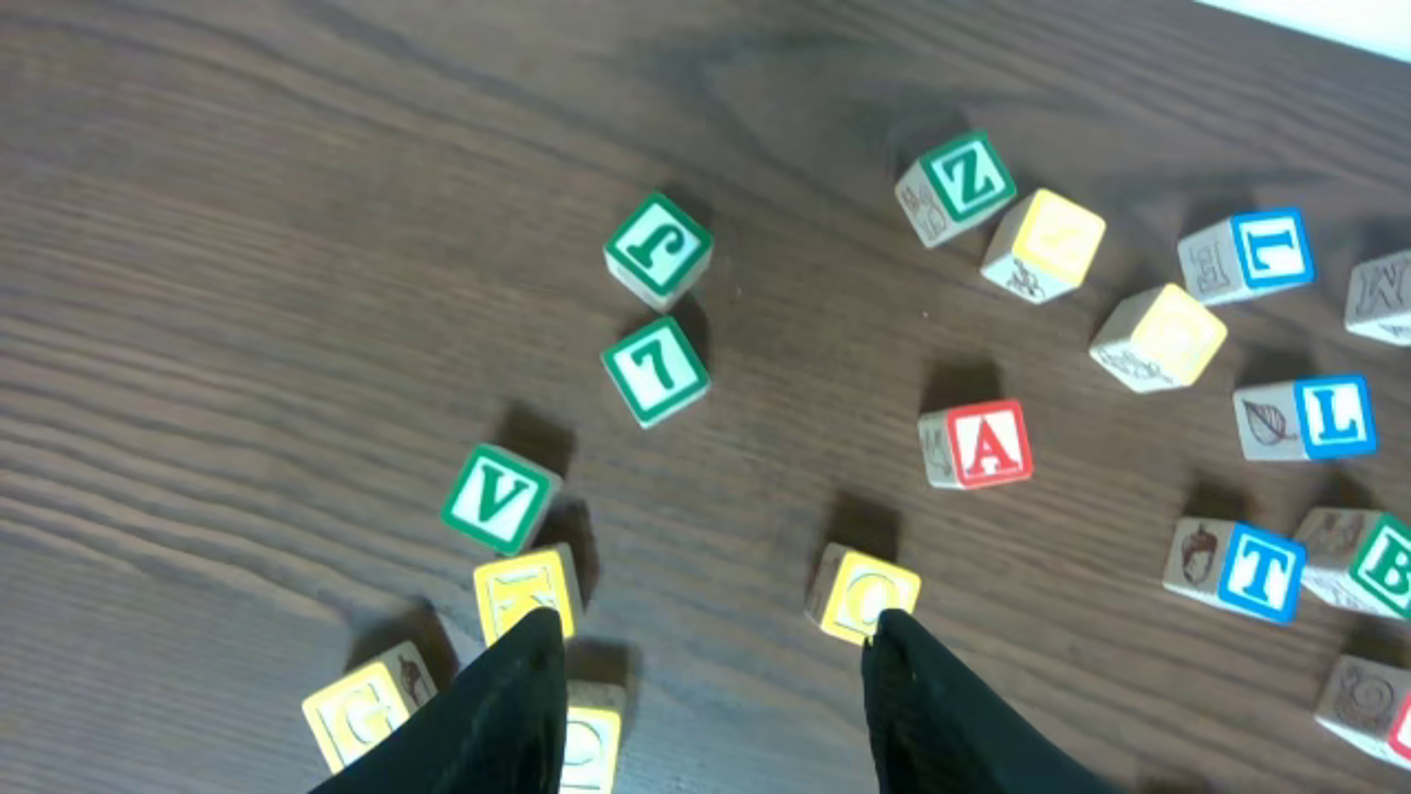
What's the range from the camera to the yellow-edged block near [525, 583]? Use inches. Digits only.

9.7

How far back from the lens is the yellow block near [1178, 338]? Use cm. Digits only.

27.3

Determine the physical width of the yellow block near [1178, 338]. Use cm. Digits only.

3.1

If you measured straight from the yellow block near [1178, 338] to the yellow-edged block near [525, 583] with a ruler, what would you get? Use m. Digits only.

0.260

